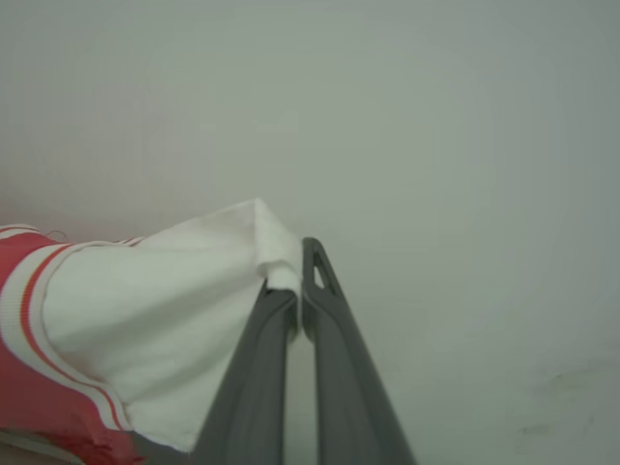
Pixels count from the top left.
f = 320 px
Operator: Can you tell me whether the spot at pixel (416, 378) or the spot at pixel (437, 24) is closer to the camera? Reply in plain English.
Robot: Looking at the spot at pixel (416, 378) and the spot at pixel (437, 24), what sits nearer the lens is the spot at pixel (437, 24).
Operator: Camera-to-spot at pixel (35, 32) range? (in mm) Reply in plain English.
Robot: From the viewpoint of this photo, the spot at pixel (35, 32) is 187 mm away.
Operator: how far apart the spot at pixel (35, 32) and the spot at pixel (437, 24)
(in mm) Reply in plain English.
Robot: The actual distance between the spot at pixel (35, 32) and the spot at pixel (437, 24) is close to 257 mm.
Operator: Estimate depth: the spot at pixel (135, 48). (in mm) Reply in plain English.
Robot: The spot at pixel (135, 48) sits 193 mm from the camera.
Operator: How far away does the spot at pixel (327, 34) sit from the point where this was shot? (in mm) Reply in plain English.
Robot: Measured from the camera, the spot at pixel (327, 34) is 194 mm away.
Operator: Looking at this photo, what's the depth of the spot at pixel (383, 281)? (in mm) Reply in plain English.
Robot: From the lens, the spot at pixel (383, 281) is about 277 mm away.
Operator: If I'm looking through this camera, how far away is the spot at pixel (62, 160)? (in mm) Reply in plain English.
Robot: From the viewpoint of this photo, the spot at pixel (62, 160) is 224 mm away.
